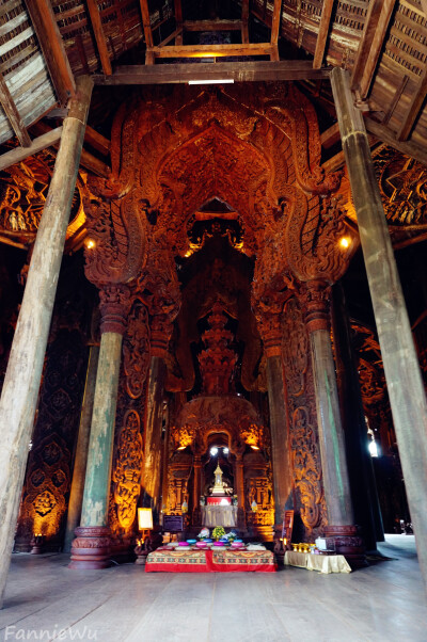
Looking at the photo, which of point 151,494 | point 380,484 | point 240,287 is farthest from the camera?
point 380,484

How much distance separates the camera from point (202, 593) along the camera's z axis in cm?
388

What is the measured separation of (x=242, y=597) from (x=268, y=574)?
1.82m

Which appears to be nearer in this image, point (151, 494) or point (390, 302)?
point (390, 302)

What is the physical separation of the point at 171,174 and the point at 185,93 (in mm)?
1625

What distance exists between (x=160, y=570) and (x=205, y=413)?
9639 mm

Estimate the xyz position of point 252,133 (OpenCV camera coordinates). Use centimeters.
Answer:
(84, -405, 836)

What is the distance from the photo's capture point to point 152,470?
24.3 ft

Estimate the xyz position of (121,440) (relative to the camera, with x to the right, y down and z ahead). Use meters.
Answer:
(-1.66, 2.16, 6.98)

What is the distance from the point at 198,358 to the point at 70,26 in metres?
12.6

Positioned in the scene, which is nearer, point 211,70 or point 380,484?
point 211,70

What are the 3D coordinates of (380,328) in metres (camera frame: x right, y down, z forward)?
(1.65, 0.08, 3.82)

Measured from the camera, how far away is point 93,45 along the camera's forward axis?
539 centimetres

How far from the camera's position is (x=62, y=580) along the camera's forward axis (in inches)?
179

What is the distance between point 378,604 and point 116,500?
4.55 metres

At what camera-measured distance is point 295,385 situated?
7.77 metres

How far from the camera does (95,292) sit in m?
11.8

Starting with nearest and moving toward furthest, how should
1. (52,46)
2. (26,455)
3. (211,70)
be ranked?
(26,455)
(52,46)
(211,70)

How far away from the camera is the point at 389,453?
22.3 meters

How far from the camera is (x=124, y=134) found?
778 centimetres

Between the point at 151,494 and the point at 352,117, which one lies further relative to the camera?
the point at 151,494

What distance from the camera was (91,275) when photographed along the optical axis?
715 cm

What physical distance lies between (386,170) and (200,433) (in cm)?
1107
